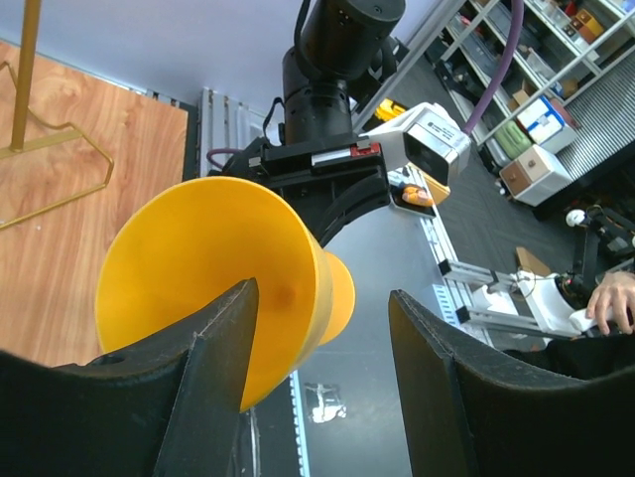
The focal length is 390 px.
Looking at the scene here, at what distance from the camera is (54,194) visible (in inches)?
17.52

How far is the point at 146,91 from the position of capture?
67.3 centimetres

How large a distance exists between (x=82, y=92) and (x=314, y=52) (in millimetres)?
440

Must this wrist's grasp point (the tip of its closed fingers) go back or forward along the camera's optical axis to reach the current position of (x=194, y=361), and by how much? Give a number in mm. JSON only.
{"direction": "back", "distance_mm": 73}

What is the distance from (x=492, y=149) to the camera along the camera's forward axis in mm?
4041

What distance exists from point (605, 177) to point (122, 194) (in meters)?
4.263

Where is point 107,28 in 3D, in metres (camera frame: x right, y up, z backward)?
(-0.344, 0.340, -0.609)

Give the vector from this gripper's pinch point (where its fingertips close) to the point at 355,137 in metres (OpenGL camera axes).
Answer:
(0.023, 0.091, -0.120)

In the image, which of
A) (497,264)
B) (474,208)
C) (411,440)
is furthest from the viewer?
(474,208)

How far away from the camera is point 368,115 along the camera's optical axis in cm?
79.7

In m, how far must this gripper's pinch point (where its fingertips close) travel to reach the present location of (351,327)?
0.451

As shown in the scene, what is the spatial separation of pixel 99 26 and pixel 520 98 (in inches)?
171.96

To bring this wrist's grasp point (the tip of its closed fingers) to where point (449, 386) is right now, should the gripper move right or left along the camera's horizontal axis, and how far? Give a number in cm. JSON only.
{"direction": "right", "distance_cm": 2.5}

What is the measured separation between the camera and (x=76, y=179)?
0.472 meters

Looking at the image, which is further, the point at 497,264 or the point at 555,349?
the point at 497,264

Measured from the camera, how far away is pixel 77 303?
1.294 feet

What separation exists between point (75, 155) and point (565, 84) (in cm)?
455.1

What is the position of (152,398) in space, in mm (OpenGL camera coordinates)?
(-26, -24, -58)

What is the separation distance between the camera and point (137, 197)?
1.662 ft

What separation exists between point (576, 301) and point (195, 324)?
972 mm

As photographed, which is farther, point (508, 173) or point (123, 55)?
point (508, 173)

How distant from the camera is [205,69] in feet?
2.278

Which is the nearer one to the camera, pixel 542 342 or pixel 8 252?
pixel 8 252

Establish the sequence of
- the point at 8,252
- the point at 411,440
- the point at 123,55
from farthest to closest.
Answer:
the point at 123,55, the point at 8,252, the point at 411,440

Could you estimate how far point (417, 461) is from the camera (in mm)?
96

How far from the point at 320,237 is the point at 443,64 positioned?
5.048 meters

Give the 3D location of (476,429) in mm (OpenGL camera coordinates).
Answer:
(24, -30, -61)
